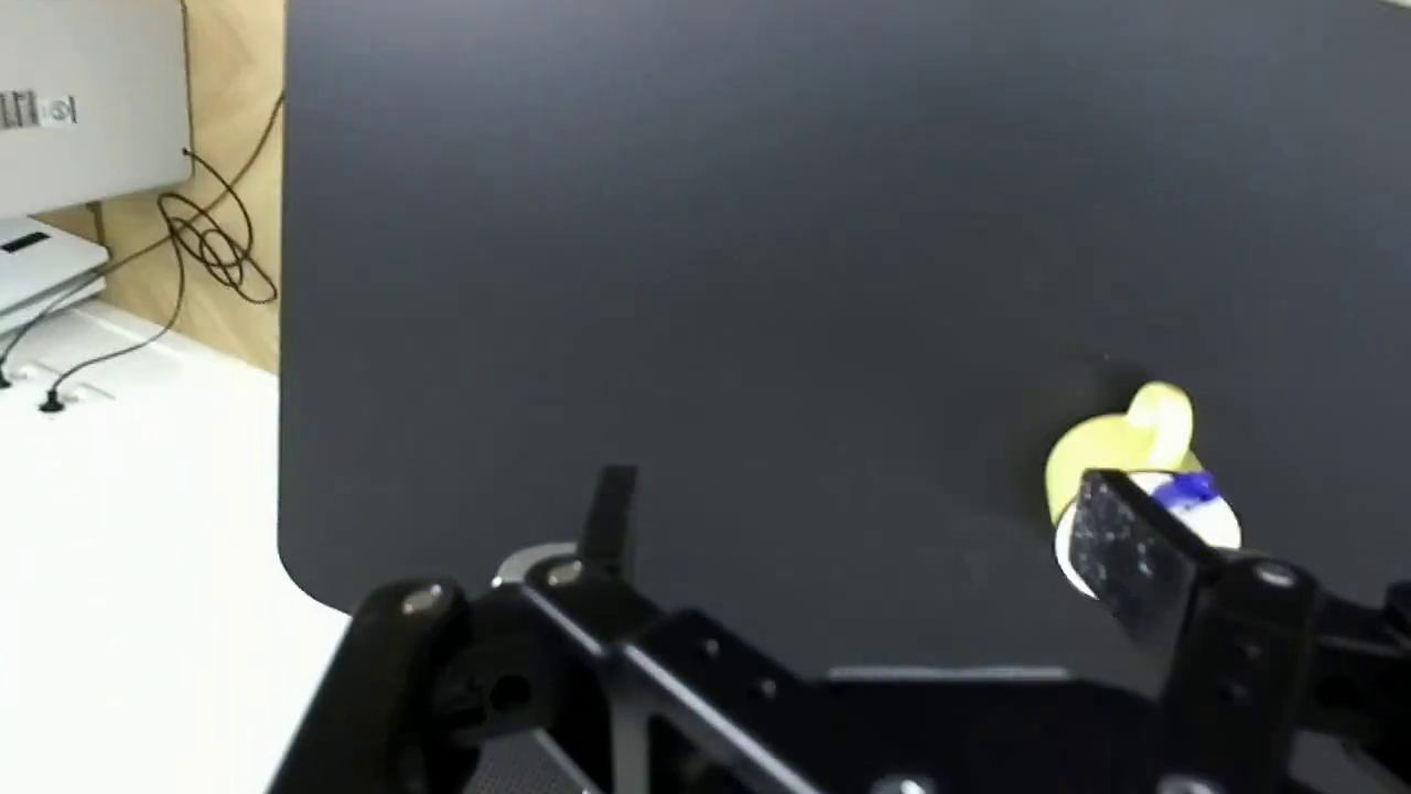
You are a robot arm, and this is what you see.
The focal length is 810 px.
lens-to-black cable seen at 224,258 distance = 169.9 cm
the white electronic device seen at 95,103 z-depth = 139.5 cm
